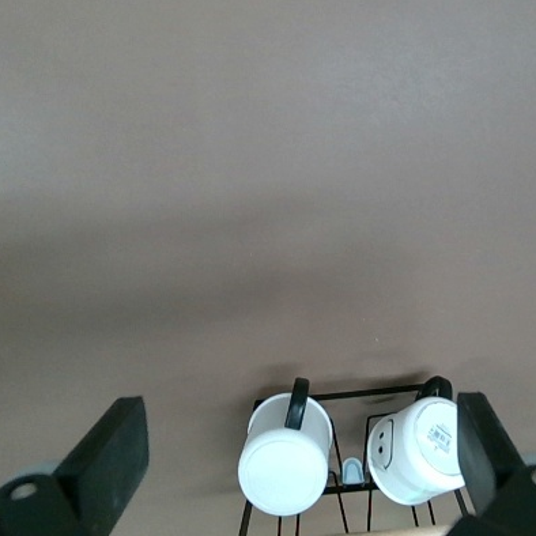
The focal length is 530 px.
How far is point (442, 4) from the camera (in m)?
0.578
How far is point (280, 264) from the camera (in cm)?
61.9
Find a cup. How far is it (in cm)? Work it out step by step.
Pixel: (285, 457)
Edge pixels: (248, 436), (328, 457)
Apparent span = √((328 - 248)² + (457 - 436)²) = 83 px
Real span ≈ 8.1 cm
Depth = focal length · real span / apparent span = 530 · 8.1 / 83 = 51.7 cm
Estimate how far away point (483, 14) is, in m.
0.581
